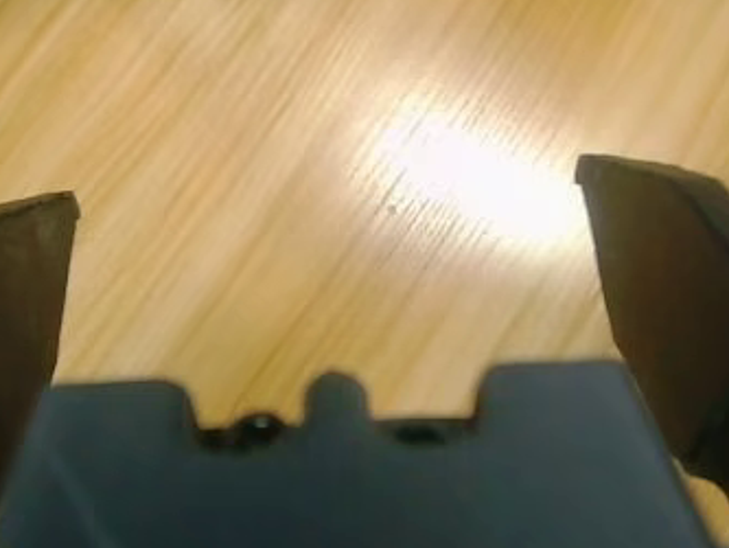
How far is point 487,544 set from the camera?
0.05 metres

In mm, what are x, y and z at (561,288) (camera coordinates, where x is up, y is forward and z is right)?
(-5, 246, 72)

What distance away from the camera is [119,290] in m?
0.21

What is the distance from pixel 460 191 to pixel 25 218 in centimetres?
16.7

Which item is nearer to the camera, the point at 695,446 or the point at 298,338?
the point at 695,446

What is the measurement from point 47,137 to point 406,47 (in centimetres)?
12.9

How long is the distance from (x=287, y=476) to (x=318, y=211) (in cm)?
17.9

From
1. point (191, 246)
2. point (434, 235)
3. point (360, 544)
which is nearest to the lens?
point (360, 544)

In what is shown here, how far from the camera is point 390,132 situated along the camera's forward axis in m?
0.23

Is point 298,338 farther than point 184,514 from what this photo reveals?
Yes

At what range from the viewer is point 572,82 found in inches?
9.87

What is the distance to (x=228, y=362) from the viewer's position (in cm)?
21.7

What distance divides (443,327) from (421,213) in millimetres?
41

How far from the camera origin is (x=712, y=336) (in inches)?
3.40

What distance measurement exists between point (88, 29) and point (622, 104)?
0.651 ft

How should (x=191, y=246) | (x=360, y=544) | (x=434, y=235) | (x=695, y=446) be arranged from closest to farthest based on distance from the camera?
(x=360, y=544) < (x=695, y=446) < (x=191, y=246) < (x=434, y=235)

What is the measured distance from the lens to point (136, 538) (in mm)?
47

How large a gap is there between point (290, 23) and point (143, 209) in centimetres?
8.4

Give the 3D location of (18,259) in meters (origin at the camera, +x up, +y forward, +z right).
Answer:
(0.002, 0.095, -0.053)

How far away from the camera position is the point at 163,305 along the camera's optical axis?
0.21m

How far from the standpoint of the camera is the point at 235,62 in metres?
0.22

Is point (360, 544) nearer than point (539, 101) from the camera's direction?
Yes

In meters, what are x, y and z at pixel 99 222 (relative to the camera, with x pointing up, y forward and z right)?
(0.017, 0.209, -0.088)
